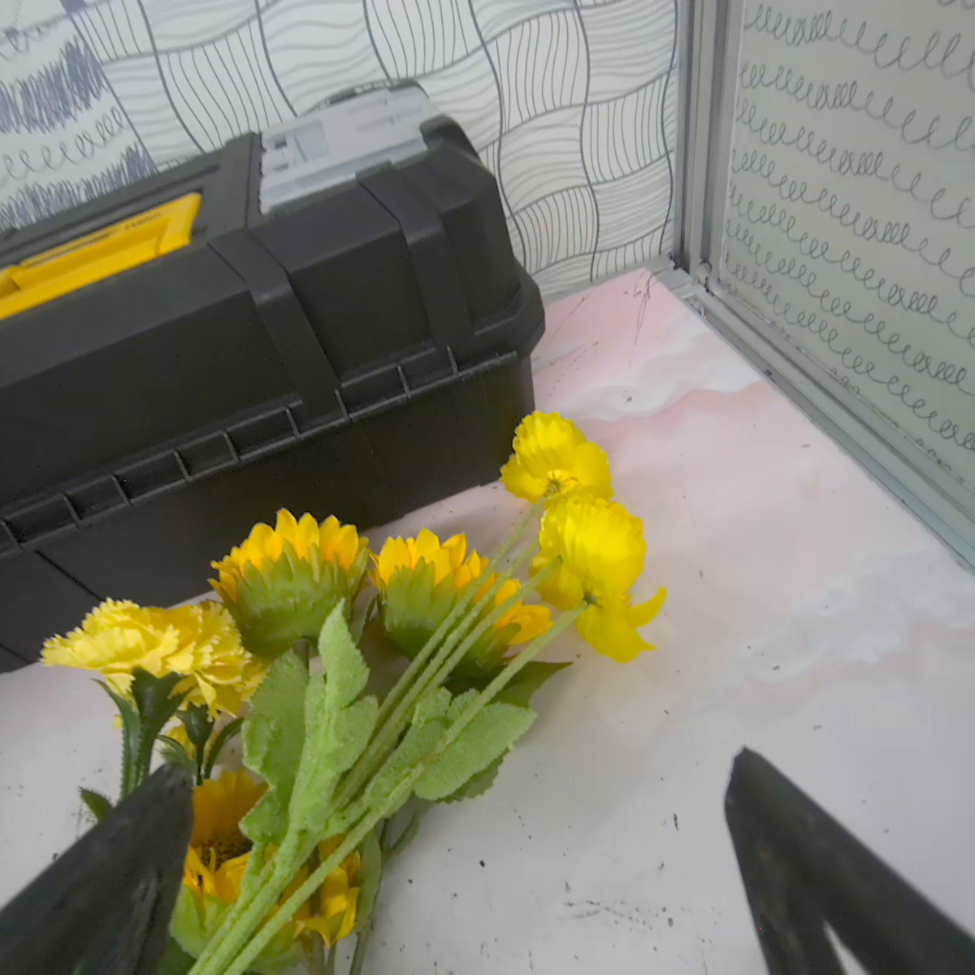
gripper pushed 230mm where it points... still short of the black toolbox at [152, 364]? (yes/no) no
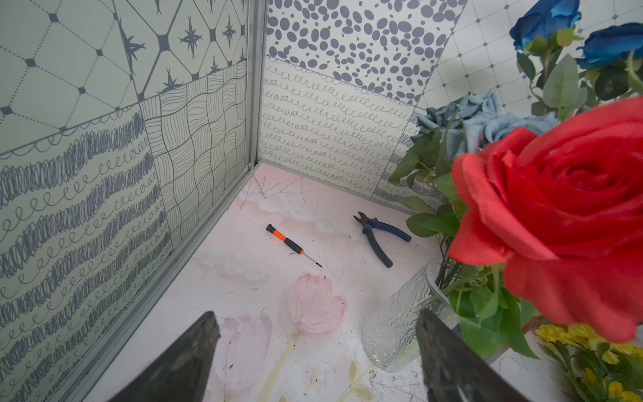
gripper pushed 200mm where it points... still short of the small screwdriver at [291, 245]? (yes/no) yes
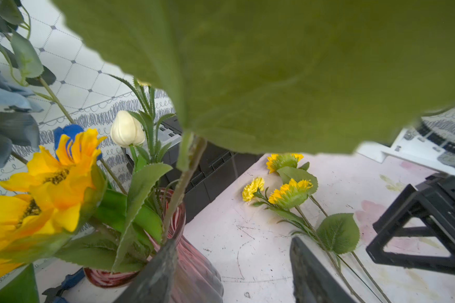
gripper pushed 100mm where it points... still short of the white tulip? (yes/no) yes
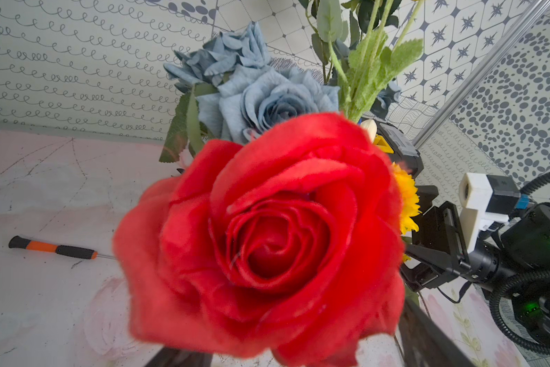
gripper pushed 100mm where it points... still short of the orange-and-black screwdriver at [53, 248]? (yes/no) yes
